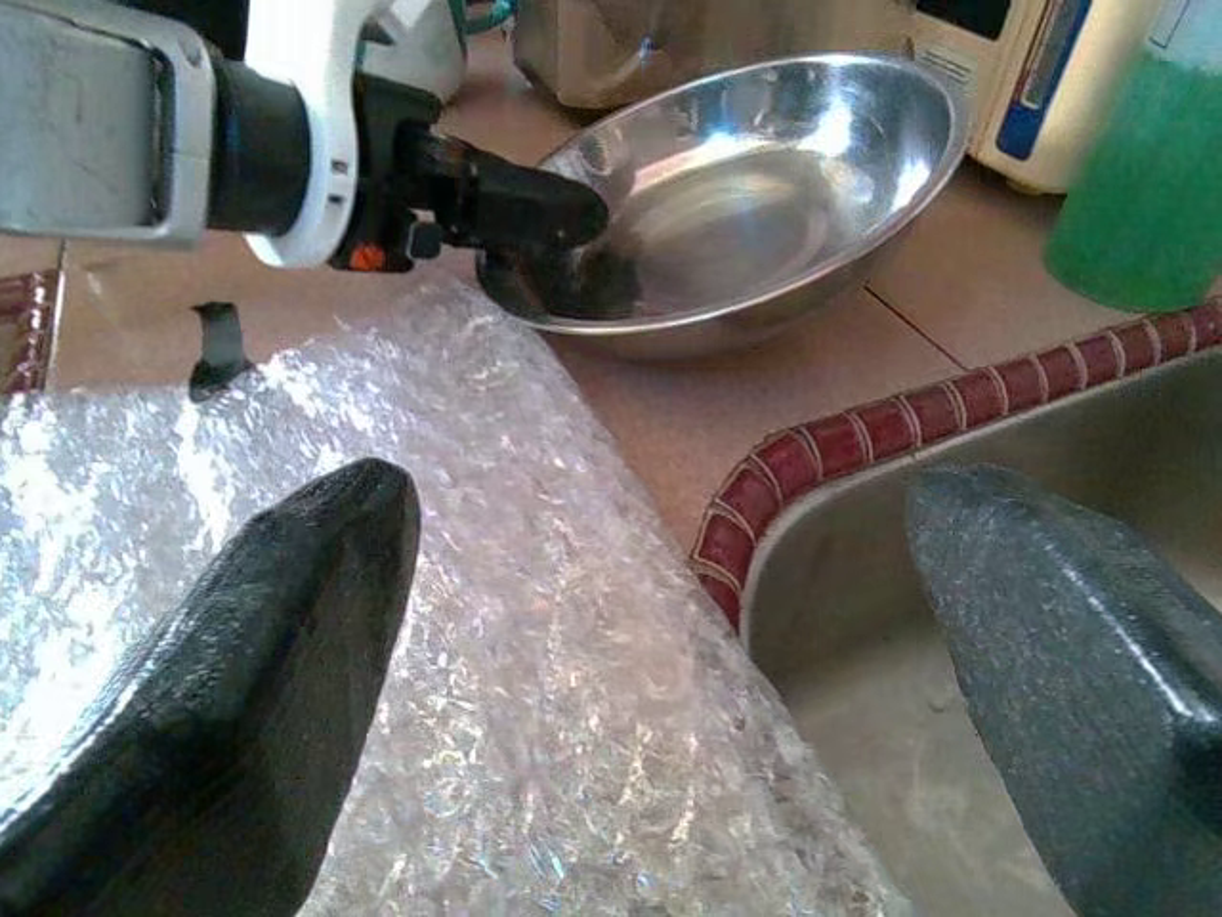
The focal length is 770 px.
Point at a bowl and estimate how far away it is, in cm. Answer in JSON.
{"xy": [766, 180], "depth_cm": 29.8}
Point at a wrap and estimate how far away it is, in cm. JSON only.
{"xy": [478, 669], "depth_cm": 15.5}
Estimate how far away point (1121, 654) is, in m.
0.062
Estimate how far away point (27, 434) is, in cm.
21.2
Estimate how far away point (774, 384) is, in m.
0.255
